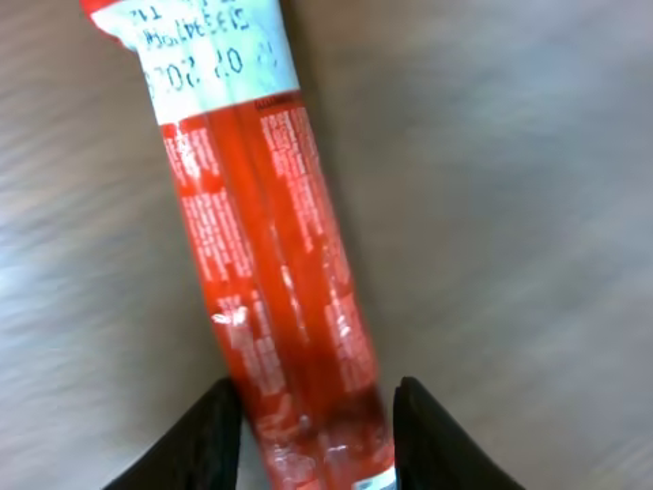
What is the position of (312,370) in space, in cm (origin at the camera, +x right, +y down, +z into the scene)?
(-0.3, 2.5, 8.6)

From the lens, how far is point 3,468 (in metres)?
0.087

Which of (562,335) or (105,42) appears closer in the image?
(105,42)

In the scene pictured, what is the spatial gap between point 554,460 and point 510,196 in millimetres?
76

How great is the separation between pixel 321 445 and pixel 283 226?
4.5 cm

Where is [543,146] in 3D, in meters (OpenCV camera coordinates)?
(0.053, -0.024, 0.109)

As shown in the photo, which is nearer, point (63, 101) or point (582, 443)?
point (63, 101)

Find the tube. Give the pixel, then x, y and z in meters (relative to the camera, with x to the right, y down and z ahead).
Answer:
(271, 259), at (-0.010, 0.003, 0.082)

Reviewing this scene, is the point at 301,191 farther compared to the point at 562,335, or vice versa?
the point at 562,335

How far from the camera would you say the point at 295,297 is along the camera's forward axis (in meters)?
0.084

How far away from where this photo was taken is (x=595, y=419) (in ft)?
0.411

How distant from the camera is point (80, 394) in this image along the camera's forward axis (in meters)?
0.089

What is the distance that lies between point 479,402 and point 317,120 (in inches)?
3.21

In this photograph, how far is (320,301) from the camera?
0.085 metres

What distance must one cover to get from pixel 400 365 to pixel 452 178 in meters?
0.046

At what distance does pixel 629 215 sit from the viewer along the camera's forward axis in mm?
118

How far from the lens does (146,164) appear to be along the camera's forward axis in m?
0.087

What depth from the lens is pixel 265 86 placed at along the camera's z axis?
0.078 m
